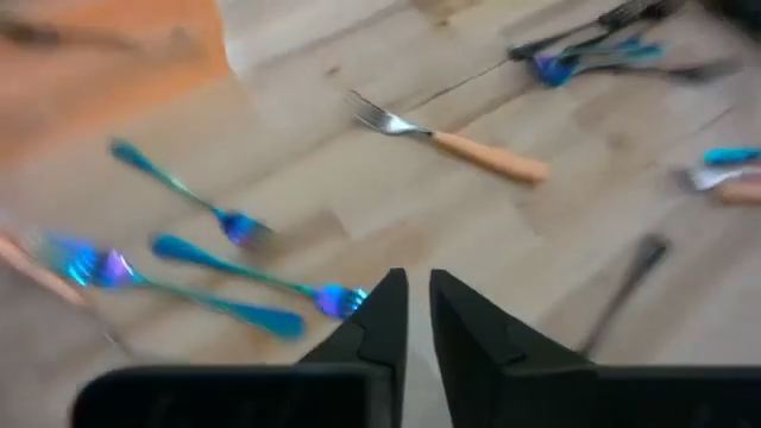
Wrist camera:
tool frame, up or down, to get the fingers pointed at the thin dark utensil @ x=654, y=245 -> down
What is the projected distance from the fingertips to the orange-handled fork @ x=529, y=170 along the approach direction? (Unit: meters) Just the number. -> 0.248
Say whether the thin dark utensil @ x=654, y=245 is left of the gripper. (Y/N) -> N
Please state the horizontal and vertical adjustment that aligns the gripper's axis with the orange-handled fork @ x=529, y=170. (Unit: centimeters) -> right: 12.2 and down: 2.4
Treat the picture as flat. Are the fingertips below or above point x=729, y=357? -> above
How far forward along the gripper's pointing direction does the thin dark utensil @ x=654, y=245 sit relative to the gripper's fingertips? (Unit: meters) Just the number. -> 0.217
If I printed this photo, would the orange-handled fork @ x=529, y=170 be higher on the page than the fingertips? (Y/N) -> Y
